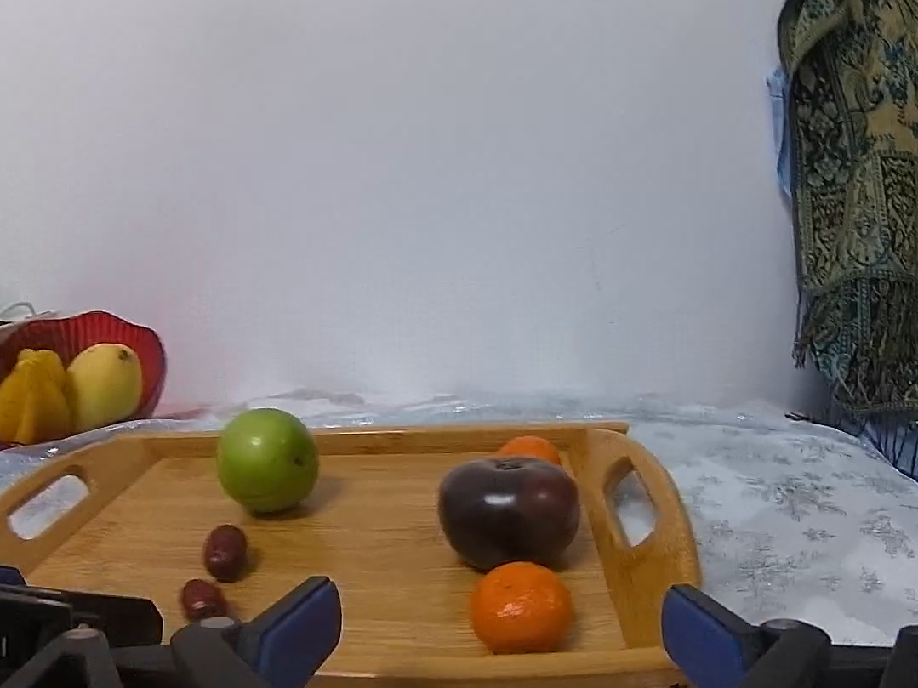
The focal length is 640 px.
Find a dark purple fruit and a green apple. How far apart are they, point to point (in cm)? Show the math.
Dark purple fruit: pixel (201, 597), depth ≈ 22.9 cm
Green apple: pixel (266, 451), depth ≈ 32.1 cm
Gap in the image plane ≈ 5.7 cm
Depth gap = 32.1 − 22.9 = 9.2 cm
Straight-line distance = √(gap in the image plane² + depth gap²) = √(5.7² + 9.2²) = 10.8 cm
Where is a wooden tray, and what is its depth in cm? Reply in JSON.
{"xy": [168, 478], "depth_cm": 39.3}
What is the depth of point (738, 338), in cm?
73.2
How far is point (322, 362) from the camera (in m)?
0.727
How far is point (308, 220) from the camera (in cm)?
67.6
